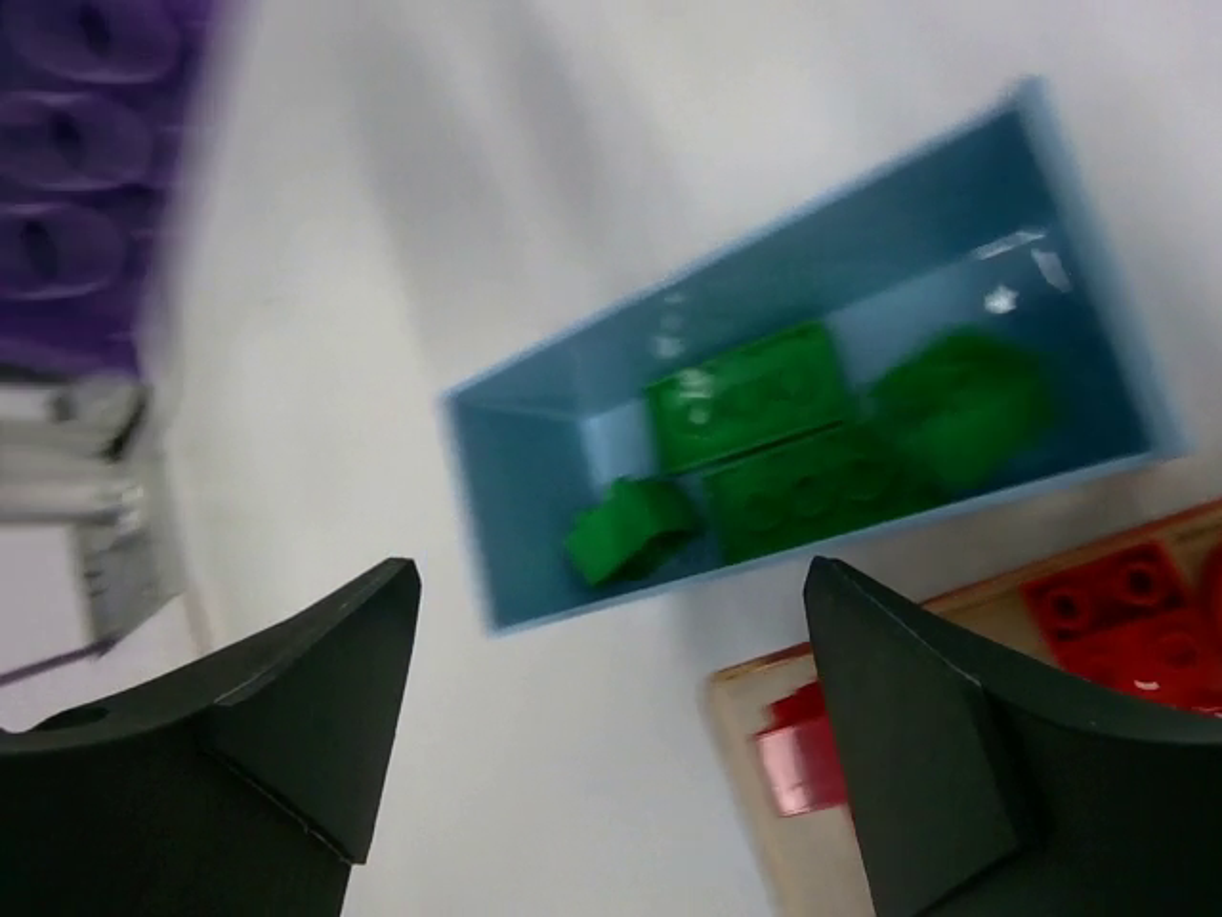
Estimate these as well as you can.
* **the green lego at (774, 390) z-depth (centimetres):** 22.8
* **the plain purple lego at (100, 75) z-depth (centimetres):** 10.6
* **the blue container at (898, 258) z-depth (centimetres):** 19.4
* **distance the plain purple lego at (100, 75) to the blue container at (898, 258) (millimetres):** 170
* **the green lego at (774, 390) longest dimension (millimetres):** 63
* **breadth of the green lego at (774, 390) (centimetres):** 3.1
